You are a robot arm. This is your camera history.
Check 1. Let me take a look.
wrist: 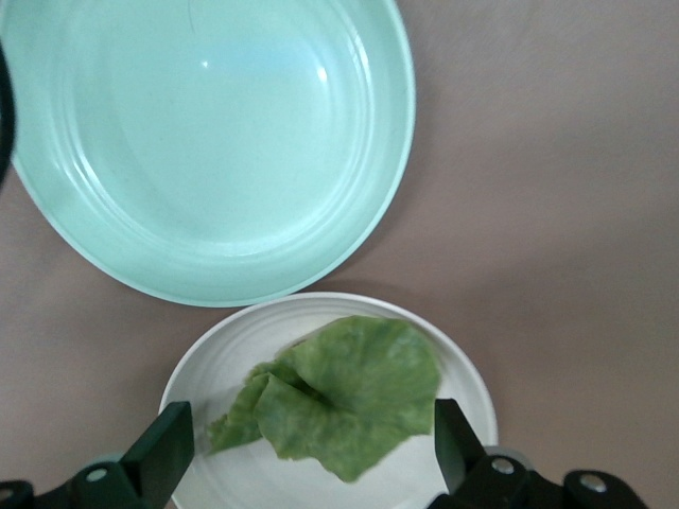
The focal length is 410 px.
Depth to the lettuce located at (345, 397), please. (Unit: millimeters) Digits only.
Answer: 227
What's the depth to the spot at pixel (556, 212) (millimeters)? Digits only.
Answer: 222
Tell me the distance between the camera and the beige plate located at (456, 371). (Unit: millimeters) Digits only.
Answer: 221
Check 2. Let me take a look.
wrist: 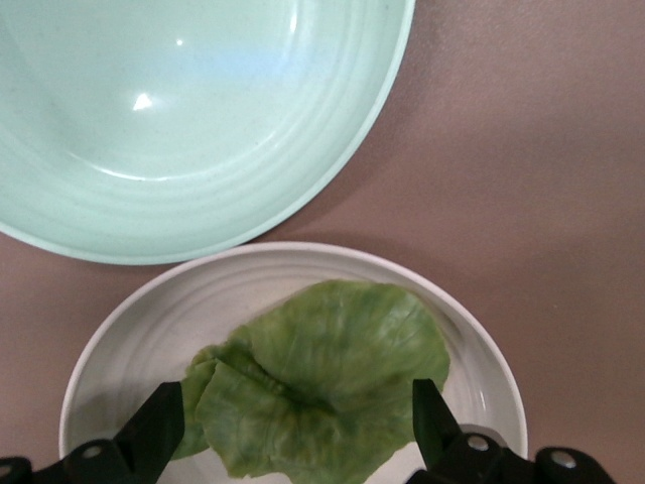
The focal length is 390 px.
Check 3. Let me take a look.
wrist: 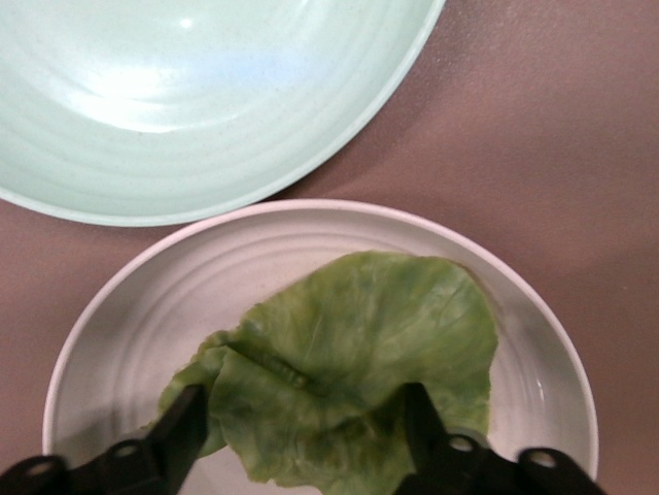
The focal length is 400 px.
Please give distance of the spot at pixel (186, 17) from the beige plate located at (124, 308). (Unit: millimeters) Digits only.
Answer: 97
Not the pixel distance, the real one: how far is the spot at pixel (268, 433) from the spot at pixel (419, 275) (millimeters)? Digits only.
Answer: 77
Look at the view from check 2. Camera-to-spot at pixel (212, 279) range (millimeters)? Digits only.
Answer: 155
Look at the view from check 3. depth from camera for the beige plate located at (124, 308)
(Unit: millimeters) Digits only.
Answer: 133
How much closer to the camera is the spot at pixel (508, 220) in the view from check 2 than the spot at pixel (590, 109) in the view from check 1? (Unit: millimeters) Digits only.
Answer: 47
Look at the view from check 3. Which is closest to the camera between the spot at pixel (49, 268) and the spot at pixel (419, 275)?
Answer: spot at pixel (419, 275)
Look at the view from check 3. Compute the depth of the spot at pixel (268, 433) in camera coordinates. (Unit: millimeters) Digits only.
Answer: 140
